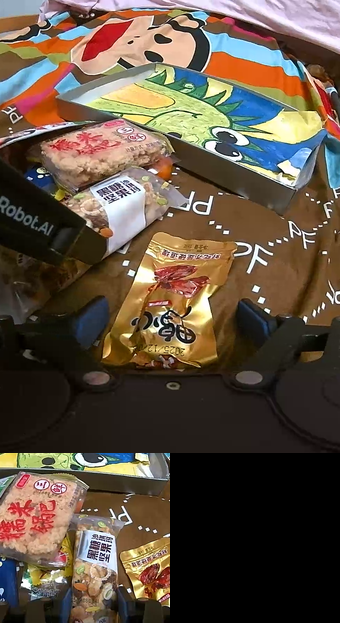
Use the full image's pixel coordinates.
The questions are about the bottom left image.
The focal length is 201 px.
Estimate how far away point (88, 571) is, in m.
0.148
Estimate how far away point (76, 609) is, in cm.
13.3
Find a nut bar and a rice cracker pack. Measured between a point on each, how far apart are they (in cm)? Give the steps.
Nut bar: pixel (92, 571), depth ~ 14.9 cm
Rice cracker pack: pixel (30, 520), depth ~ 16.8 cm
Gap in the image plane ~ 6.8 cm
Depth gap = 16.8 - 14.9 = 1.9 cm
Distance = sqrt(gap in the image plane**2 + depth gap**2) = sqrt(6.8**2 + 1.9**2) = 7.1 cm
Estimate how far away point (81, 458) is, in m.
0.283
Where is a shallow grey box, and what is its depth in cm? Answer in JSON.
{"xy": [49, 454], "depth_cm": 27.8}
